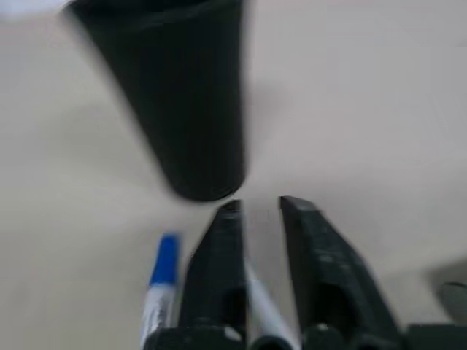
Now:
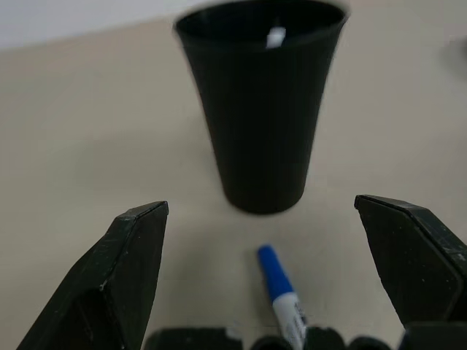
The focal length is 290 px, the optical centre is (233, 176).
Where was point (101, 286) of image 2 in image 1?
on the gripper
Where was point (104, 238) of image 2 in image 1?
on the gripper
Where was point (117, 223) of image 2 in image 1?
on the gripper
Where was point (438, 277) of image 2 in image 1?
on the gripper
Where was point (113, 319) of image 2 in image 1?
on the gripper
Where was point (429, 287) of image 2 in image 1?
on the gripper
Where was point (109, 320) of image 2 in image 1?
on the gripper
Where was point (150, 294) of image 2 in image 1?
on the gripper
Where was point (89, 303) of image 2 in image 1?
on the gripper
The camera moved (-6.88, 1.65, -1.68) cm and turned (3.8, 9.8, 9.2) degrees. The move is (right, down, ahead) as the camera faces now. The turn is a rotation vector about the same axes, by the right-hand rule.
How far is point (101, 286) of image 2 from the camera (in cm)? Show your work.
In image 1: it moves with the camera, so can't triangulate
Estimated depth ≈ 5.8 cm
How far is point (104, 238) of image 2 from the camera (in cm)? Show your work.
In image 1: it moves with the camera, so can't triangulate
Estimated depth ≈ 7.0 cm
